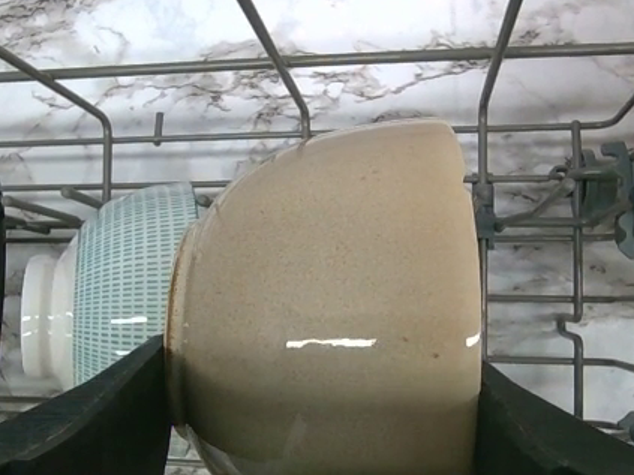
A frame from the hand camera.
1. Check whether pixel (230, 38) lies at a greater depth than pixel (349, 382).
yep
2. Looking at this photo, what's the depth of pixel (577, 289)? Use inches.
12.1
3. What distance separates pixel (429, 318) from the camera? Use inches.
3.7
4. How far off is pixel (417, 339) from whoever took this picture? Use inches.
3.7
